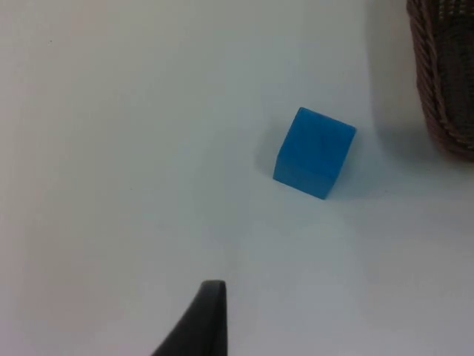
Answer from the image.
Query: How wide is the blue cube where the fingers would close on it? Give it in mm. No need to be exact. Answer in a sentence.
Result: My estimate is 49 millimeters.
